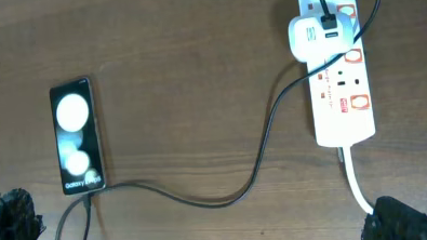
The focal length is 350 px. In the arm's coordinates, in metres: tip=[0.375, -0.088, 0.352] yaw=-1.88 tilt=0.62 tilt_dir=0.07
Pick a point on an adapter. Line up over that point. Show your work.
Adapter: at (308, 35)
Where the gripper would land: (282, 150)
Offset right in the picture ≈ 0.035 m
Offset up in the picture ≈ 0.130 m
Picture right, in the arm's axes = (cos(yaw), sin(yaw)) = (cos(-1.88), sin(-1.88)) = (-0.304, -0.953)
Picture up, in the arm's axes = (-sin(yaw), cos(yaw)) = (0.953, -0.304)
Move = offset right × picture right + offset up × picture up = 0.035 × (-0.304, -0.953) + 0.130 × (0.953, -0.304) = (0.113, -0.073) m
Target = tip + move = (0.375, -0.088) + (0.113, -0.073) = (0.488, -0.161) m
Length of the move = √(0.113² + (-0.073)²) = 0.135 m
Lined up already (within 0.02 m)? 0.135 ≥ 0.02, so no
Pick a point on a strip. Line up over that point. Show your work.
Strip: at (344, 89)
Where the gripper would land: (282, 150)
Offset right in the picture ≈ 0.074 m
Offset up in the picture ≈ 0.072 m
Picture right, in the arm's axes = (cos(yaw), sin(yaw)) = (cos(-1.88), sin(-1.88)) = (-0.304, -0.953)
Picture up, in the arm's axes = (-sin(yaw), cos(yaw)) = (0.953, -0.304)
Move = offset right × picture right + offset up × picture up = 0.074 × (-0.304, -0.953) + 0.072 × (0.953, -0.304) = (0.046, -0.092) m
Target = tip + move = (0.375, -0.088) + (0.046, -0.092) = (0.421, -0.180) m
Length of the move = √(0.046² + (-0.092)²) = 0.103 m
Lined up already (within 0.02 m)? 0.103 ≥ 0.02, so no
